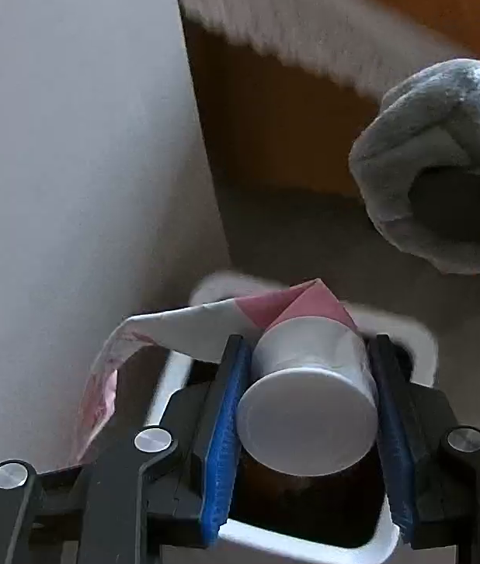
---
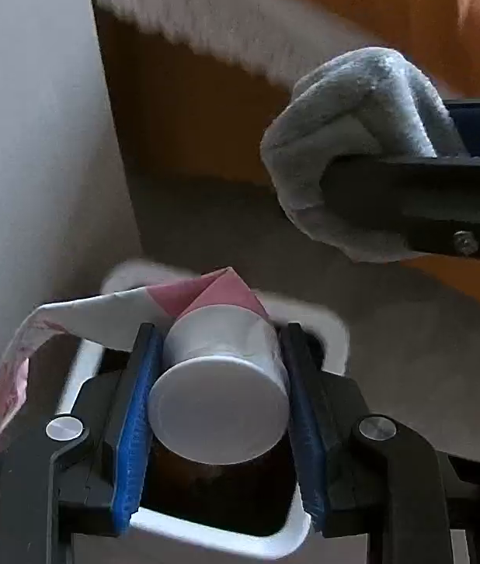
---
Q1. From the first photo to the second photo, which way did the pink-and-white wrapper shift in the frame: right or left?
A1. left

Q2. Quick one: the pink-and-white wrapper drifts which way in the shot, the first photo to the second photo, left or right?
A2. left

